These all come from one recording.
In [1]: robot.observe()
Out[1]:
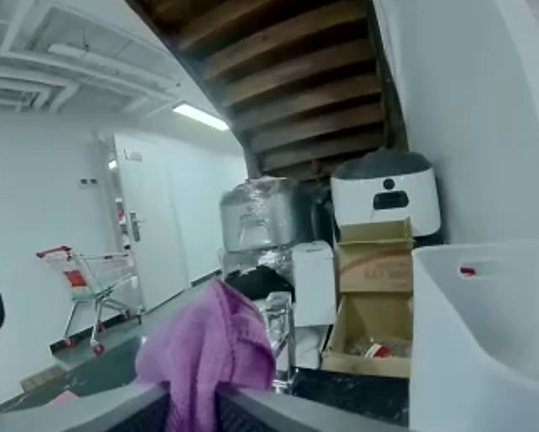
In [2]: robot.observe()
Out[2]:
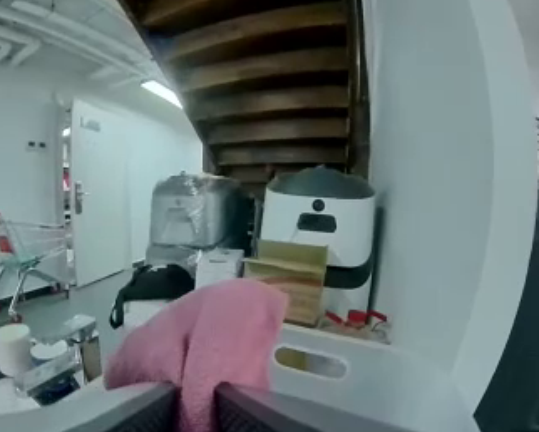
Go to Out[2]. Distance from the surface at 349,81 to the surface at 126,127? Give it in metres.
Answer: 2.57 m.
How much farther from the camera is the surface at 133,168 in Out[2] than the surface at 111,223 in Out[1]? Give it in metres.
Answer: 0.73 m.
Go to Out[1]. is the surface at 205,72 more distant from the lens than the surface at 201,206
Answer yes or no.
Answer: No.
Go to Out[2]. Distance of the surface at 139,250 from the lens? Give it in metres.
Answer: 3.12 m.
